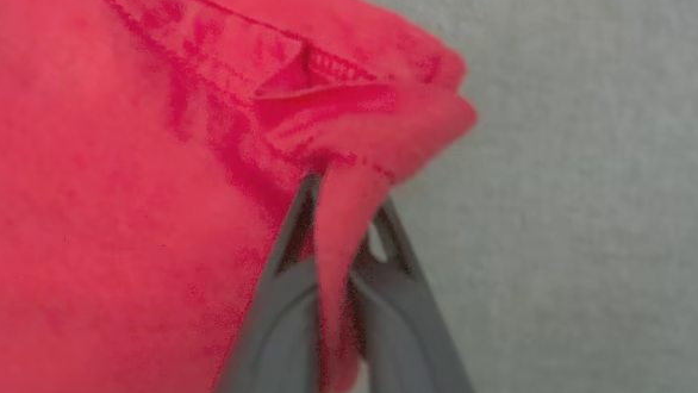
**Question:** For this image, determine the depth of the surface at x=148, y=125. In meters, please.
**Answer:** roughly 0.171 meters

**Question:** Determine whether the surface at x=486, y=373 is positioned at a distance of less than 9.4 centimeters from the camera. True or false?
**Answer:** false

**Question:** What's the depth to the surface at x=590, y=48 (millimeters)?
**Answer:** roughly 189 millimeters

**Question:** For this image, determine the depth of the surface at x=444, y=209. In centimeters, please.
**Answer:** roughly 18.0 centimeters

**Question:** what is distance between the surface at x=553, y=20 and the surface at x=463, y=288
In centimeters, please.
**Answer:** roughly 9.2 centimeters

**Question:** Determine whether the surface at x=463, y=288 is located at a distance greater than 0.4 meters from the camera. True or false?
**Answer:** false

